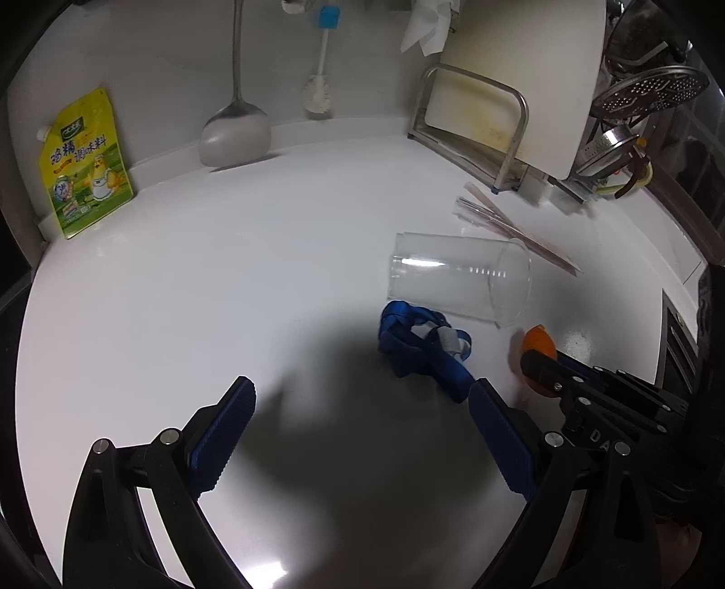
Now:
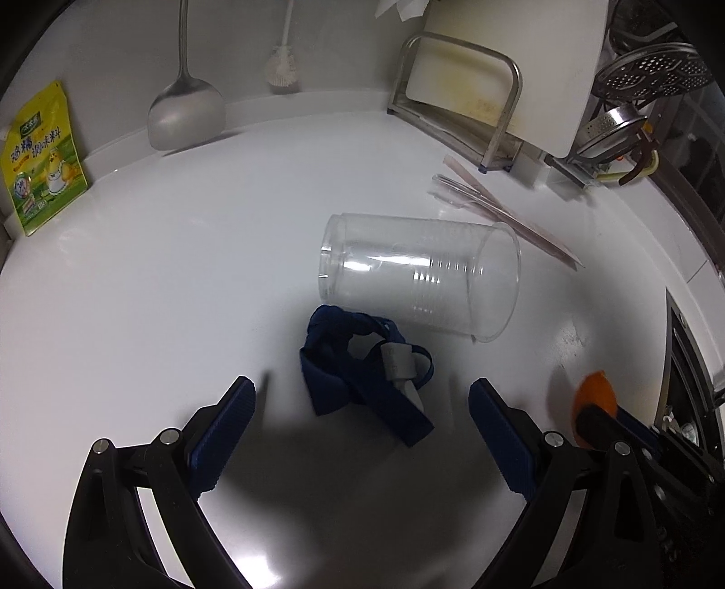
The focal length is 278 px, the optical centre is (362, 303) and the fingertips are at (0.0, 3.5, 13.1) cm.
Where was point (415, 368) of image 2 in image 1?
[460, 345]
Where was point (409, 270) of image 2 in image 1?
[445, 275]
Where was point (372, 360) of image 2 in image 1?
[432, 338]
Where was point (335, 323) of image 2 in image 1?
[402, 314]
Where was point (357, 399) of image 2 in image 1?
[425, 367]
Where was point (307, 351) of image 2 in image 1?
[388, 332]
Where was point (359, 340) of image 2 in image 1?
[419, 326]
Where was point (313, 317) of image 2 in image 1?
[386, 309]
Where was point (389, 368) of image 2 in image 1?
[444, 343]
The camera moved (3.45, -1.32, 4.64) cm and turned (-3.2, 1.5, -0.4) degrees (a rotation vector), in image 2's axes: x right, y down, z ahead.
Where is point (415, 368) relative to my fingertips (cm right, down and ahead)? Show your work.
In image 1: (460, 345)
Lens distortion: small
Corrected for the turn = (460, 345) rotated by (3.2, -1.5, 0.4) degrees = (451, 330)
Shift in y = 330 - 368 = -38 px
Pixels from centre = 330 - 303 = 27 px
Depth = (focal length * move down - pixels from centre * move ahead) / shift = (278 * (-1.32) - 27 * 4.64) / (-38) = (-366.96 - 125.28) / (-38) = -492.24 / (-38) = 13.0 cm
Right of the camera = (x - centre x) * depth / focal length = (415 - 362) * 13.0 / 278 = 2.5 cm
Down from the camera = (y - centre y) * depth / focal length = (368 - 303) * 13.0 / 278 = 3.0 cm
From the fingertips = (right, down, depth) - fingertips = (2.5, 3.0, 13.0) - (0.0, 3.5, 13.1) = (2.5, -0.5, -0.1) cm
Between the fingers? maybe
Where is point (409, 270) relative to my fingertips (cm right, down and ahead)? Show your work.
In image 1: (445, 275)
Lens distortion: too large to triangulate
Estimated depth: about 11.9 cm
Right of the camera = (x - centre x) * depth / focal length = (409 - 362) * 11.9 / 278 = 2.0 cm
Down from the camera = (y - centre y) * depth / focal length = (270 - 303) * 11.9 / 278 = -1.4 cm
From the fingertips = (right, down, depth) - fingertips = (2.0, -1.4, 11.9) - (0.0, 3.5, 13.1) = (2.0, -4.9, -1.2) cm
Between the fingers? no
